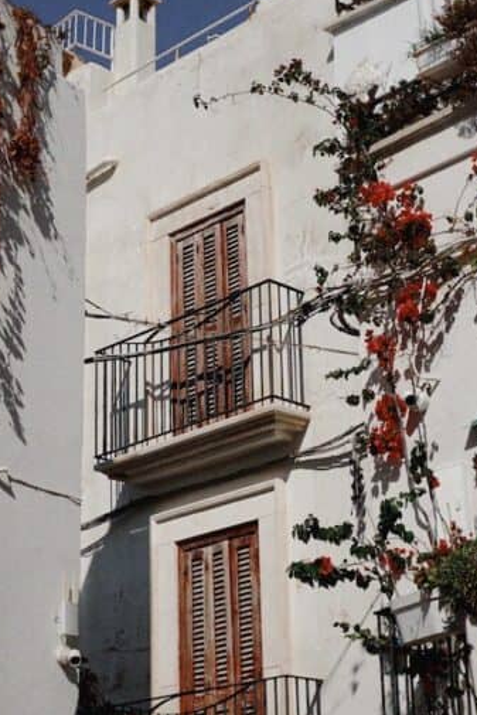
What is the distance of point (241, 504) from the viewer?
1371 centimetres

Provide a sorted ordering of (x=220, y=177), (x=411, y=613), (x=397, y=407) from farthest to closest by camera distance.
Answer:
(x=220, y=177), (x=397, y=407), (x=411, y=613)

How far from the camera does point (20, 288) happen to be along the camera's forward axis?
1068 cm

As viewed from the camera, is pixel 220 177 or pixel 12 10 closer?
pixel 12 10

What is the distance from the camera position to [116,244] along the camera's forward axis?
51.6ft

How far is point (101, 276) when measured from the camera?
15776 mm

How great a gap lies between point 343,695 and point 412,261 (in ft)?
10.7

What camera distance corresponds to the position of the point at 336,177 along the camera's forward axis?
13.7 m

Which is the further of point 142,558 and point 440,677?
point 142,558

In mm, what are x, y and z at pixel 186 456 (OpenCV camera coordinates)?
(-433, 818, 13922)

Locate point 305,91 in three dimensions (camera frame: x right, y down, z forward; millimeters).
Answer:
(562, -2249, 14247)

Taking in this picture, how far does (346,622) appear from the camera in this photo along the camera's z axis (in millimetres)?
12600

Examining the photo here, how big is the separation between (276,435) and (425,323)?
5.34 feet

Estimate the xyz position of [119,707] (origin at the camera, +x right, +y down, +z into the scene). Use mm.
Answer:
(-984, 2893, 13946)

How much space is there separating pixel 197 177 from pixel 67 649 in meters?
6.12

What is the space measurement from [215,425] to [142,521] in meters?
1.44

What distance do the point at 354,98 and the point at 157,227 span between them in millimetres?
2652

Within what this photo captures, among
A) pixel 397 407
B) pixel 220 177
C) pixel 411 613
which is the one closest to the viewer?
pixel 411 613

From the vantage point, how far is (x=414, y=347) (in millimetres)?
12465

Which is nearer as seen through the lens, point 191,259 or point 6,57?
point 6,57

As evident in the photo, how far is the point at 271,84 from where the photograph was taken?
14613 millimetres

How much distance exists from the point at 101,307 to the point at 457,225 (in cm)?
437

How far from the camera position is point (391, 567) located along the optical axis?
12.0 m
